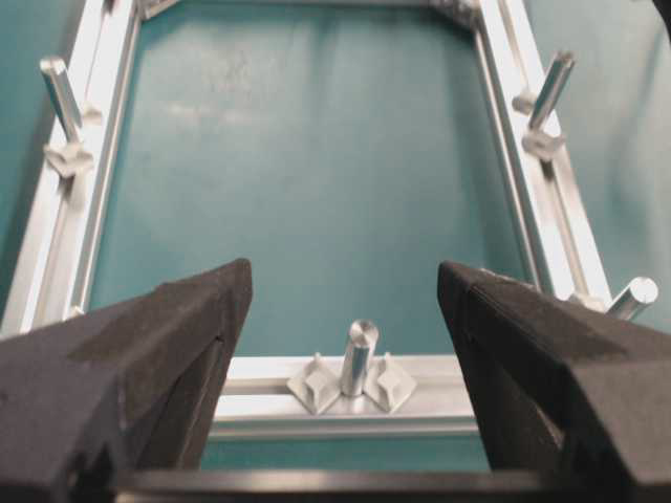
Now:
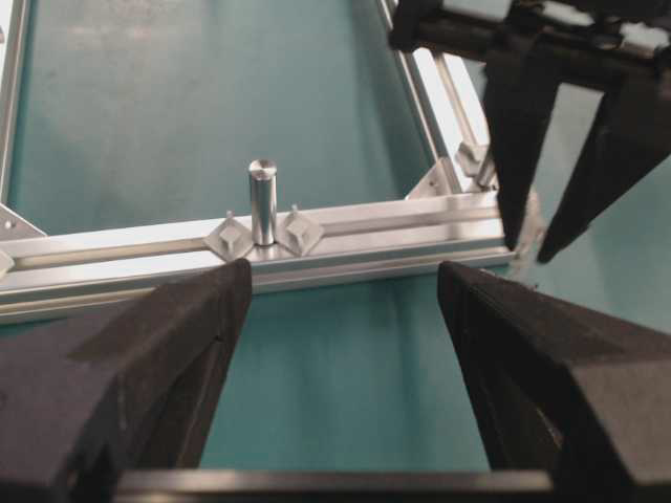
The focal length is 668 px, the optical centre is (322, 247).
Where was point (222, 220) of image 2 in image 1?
[308, 361]
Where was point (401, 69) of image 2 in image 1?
[507, 187]
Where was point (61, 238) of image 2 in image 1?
hidden
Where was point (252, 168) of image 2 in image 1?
[352, 328]
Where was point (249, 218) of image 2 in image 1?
[337, 362]
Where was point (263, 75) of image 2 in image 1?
[362, 177]
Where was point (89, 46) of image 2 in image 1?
[186, 128]
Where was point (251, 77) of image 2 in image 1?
[348, 178]
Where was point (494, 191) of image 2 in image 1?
hidden
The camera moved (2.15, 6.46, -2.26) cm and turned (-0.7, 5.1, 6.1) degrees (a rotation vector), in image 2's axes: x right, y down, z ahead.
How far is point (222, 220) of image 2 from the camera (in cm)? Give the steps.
Match in image 1: (308, 361)
Lens distortion: small
Corrected for the turn = (308, 361) rotated by (0.7, -5.1, -6.1) degrees = (260, 357)
Shift in y = 357 - 220 = 137 px
Pixels from centre = 357 - 247 = 110 px
Depth = (focal length * move down - pixels from centre * move ahead) / shift = (668 * 6.46 - 110 * (-2.26)) / 137 = (4315.28 - (-248.6)) / 137 = 4563.88 / 137 = 33.3 cm
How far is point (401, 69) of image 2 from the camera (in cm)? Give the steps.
Match in image 1: (507, 187)
Lens distortion: small
Corrected for the turn = (507, 187) rotated by (0.7, -5.1, -6.1) degrees = (437, 164)
Shift in y = 164 - 69 = 95 px
Pixels from centre = 164 - 247 = -83 px
Depth = (focal length * move down - pixels from centre * move ahead) / shift = (668 * 6.46 - (-83) * (-2.26)) / 95 = (4315.28 - 187.58) / 95 = 4127.7 / 95 = 43.4 cm
